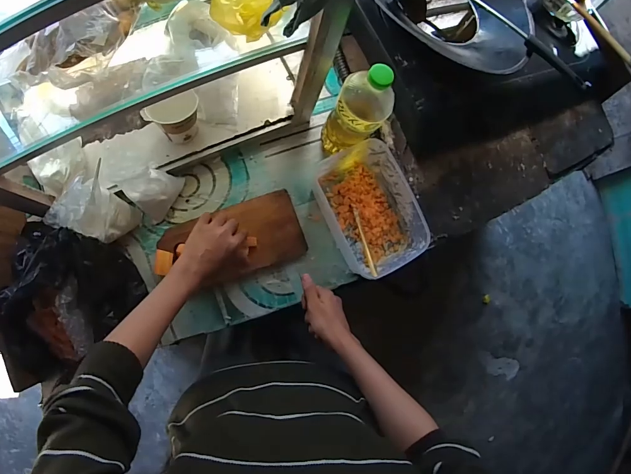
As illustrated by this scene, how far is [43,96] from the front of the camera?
21.12 inches

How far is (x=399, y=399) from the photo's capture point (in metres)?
0.43

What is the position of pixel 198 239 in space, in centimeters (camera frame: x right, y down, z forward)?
(-16.4, 0.4, 52.9)

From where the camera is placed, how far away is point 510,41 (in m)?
0.59

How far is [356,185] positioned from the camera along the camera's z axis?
65.8 centimetres

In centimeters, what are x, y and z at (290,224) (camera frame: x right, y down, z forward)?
(-4.0, -2.1, 62.5)

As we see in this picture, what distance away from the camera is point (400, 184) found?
2.034 ft

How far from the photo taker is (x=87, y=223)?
47.1cm

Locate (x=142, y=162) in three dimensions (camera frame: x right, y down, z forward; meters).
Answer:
(-0.251, -0.109, 0.523)

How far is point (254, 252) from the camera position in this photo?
613 millimetres

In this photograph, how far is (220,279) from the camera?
1.994 feet

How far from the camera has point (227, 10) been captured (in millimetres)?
403

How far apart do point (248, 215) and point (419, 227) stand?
0.27 metres
